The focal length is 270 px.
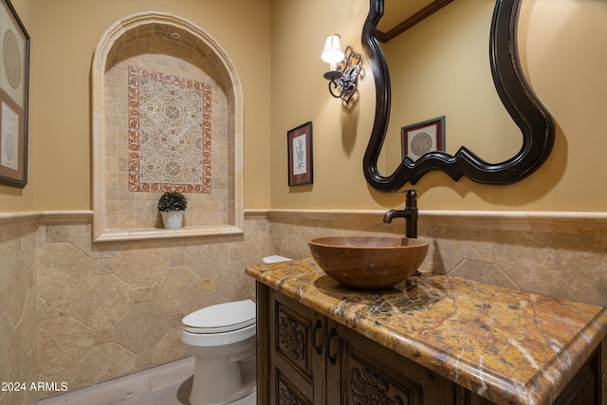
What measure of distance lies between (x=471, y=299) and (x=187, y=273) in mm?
1878

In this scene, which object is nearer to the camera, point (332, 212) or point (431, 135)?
point (431, 135)

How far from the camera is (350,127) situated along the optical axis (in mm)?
1596

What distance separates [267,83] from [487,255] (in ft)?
7.29

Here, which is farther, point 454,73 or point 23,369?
point 23,369

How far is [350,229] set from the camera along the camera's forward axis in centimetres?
156

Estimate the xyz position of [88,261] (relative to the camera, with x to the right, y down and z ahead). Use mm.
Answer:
(-1388, 380, 1743)

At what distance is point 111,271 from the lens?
1805mm

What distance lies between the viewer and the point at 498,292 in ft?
2.88

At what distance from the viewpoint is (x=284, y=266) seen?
1.26 metres

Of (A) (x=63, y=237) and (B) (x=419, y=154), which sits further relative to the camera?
(A) (x=63, y=237)

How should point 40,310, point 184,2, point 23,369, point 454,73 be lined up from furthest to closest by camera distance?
point 184,2 → point 40,310 → point 23,369 → point 454,73

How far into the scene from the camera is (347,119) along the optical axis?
1.61m

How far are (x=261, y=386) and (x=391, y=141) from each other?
1277 millimetres

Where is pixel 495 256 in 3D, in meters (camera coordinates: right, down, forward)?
(0.69, 0.19, 0.97)

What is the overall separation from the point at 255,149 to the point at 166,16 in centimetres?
116

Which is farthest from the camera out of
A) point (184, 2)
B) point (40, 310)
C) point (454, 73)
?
point (184, 2)

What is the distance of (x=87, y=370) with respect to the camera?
1722mm

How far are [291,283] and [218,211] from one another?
62.7 inches

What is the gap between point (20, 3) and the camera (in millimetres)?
1400

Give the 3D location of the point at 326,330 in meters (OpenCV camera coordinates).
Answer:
(0.07, 0.40, 0.84)

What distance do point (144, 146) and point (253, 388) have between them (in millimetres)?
1880

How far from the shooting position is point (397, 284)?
92 cm
